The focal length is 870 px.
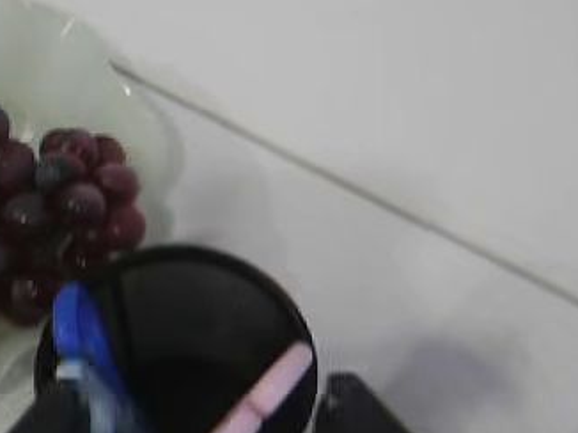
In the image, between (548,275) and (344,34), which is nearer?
(548,275)

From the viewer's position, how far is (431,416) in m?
0.35

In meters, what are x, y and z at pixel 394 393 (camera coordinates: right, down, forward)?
(0.042, 0.071, 0.357)

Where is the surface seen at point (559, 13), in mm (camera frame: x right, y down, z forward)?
(139, -105, 469)

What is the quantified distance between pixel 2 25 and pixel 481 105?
230mm

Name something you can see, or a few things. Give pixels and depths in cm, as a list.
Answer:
- scissors (93, 338): 24.7 cm

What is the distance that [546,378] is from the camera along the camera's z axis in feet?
1.20

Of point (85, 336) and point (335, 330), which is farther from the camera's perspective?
point (335, 330)

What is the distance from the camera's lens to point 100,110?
1.260 ft

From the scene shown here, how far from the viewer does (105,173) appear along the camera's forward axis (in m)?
0.31

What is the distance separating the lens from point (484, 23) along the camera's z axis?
1.516 ft

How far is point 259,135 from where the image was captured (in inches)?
16.39

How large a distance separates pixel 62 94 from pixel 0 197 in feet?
0.33

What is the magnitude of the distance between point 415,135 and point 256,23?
0.339 feet

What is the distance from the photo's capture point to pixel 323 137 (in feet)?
1.37

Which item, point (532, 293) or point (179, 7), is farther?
point (179, 7)

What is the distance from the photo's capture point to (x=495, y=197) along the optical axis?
0.41 metres

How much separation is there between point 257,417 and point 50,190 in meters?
0.12
